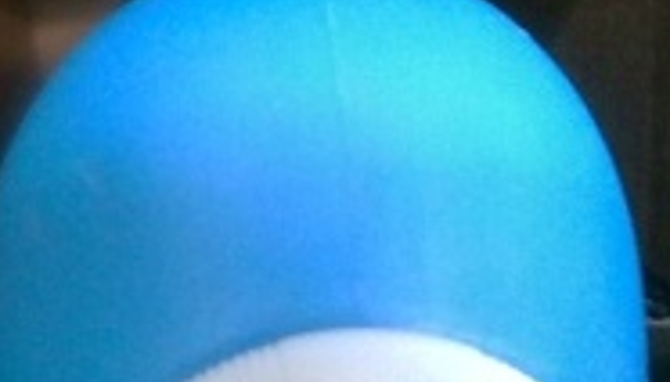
What depth would a depth sensor at the camera report for point column 664, row 41 (mm)? 93
What depth would a depth sensor at the camera report for point column 642, row 45 (mm)? 97
What depth would a depth sensor at the camera report for point column 646, row 73 (mm)? 98
What depth would a depth sensor at the camera report for point column 574, row 48 (mm)? 111
